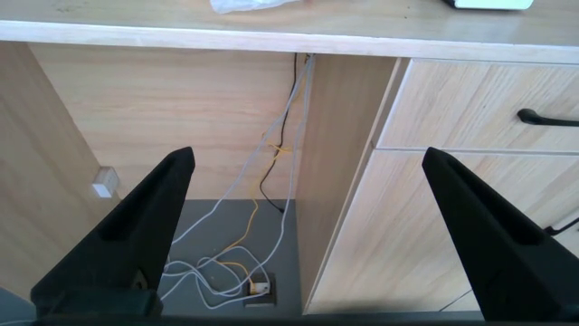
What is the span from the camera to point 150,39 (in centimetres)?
27.2

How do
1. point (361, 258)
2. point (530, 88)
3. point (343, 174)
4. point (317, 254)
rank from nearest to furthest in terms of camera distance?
1. point (530, 88)
2. point (343, 174)
3. point (361, 258)
4. point (317, 254)

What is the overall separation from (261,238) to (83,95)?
2.452 feet

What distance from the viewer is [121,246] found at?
0.257 feet

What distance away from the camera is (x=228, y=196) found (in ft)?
4.058

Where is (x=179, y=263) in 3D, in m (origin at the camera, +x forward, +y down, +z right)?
(1.076, 0.337, -0.389)

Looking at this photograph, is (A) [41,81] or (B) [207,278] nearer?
(A) [41,81]

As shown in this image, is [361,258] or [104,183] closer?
[361,258]

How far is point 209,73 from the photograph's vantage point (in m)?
0.818

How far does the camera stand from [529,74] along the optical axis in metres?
0.320

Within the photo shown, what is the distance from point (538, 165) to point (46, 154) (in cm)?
113.1

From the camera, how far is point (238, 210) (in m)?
1.217

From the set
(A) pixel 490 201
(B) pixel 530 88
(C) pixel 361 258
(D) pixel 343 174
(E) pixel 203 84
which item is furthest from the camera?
(E) pixel 203 84

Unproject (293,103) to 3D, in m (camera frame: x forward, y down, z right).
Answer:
(0.882, -0.199, 0.019)

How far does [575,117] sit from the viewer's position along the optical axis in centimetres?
37.3

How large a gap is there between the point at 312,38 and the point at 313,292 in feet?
2.217

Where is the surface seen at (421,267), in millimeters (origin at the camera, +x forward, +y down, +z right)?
(692, 226, 313)

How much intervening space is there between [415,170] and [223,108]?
0.637 metres

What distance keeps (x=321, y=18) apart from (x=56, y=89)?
0.889 metres

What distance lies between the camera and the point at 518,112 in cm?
35.9

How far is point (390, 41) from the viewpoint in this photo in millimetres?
280

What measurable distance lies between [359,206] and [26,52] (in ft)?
2.928

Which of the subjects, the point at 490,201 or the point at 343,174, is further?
the point at 343,174
